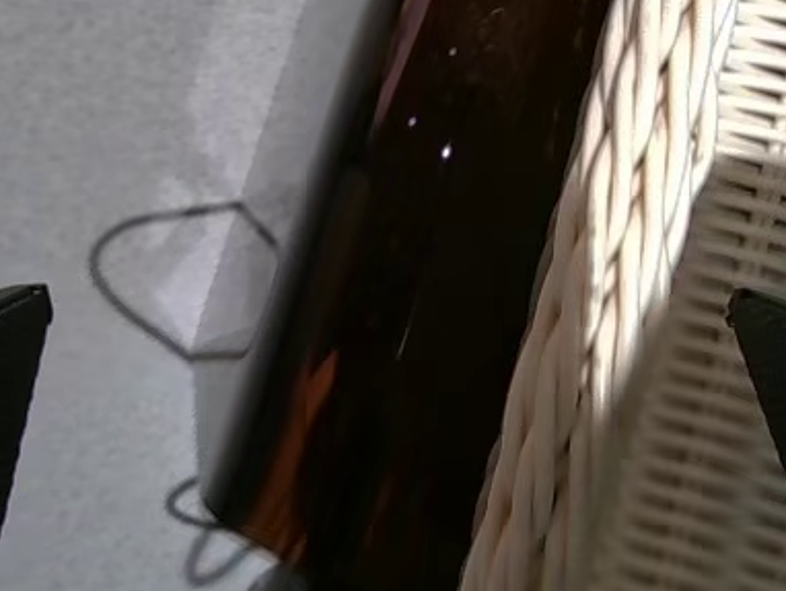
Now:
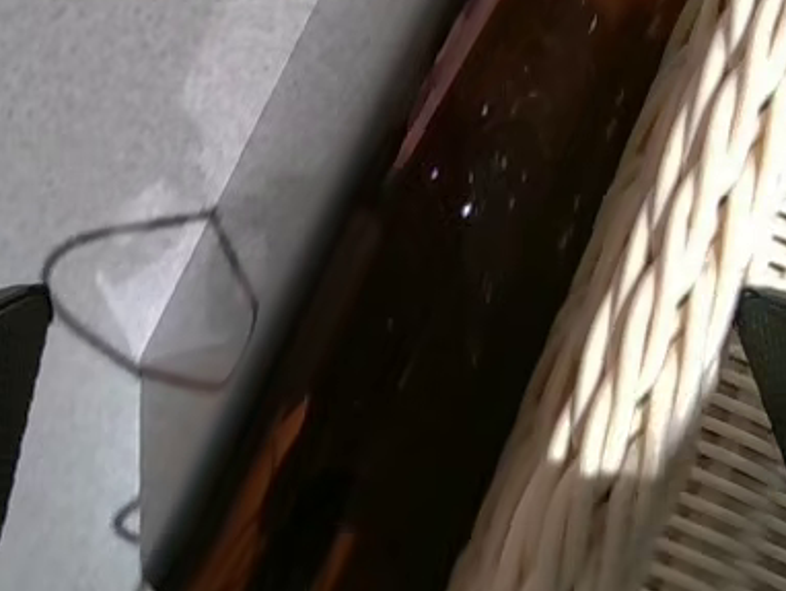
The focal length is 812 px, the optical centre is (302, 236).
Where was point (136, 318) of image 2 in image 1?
[183, 307]
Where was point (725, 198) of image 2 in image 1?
[665, 65]
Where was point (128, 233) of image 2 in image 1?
[164, 227]
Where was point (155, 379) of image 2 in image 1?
[206, 363]
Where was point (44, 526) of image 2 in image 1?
[124, 518]
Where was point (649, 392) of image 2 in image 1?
[618, 255]
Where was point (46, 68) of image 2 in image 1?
[63, 81]
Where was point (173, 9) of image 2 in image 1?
[175, 5]
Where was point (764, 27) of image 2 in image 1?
out of view
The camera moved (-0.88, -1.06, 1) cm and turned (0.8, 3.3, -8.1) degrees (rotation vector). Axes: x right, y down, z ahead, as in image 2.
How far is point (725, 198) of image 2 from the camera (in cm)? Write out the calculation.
In image 1: (665, 65)
Lens distortion: small
Corrected for the turn = (665, 65) rotated by (-0.8, -3.3, 8.1) degrees = (629, 129)
Shift in x = 629 - 725 = -96 px
Pixels from centre = 629 - 302 = 327 px
Depth = (focal length * move right - pixels from centre * move ahead) / shift = (812 * (-0.88) - 327 * 1) / (-96) = (-714.56 - 327) / (-96) = -1041.56 / (-96) = 10.8 cm
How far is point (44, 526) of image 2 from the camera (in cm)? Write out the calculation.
In image 1: (124, 518)
Lens distortion: small
Corrected for the turn = (124, 518) rotated by (-0.8, -3.3, 8.1) degrees = (34, 503)
Shift in y = 503 - 526 = -23 px
Pixels from centre = 503 - 236 = 267 px
Depth = (focal length * move down - pixels from centre * move ahead) / shift = (812 * (-1.06) - 267 * 1) / (-23) = (-860.72 - 267) / (-23) = -1127.72 / (-23) = 49.0 cm
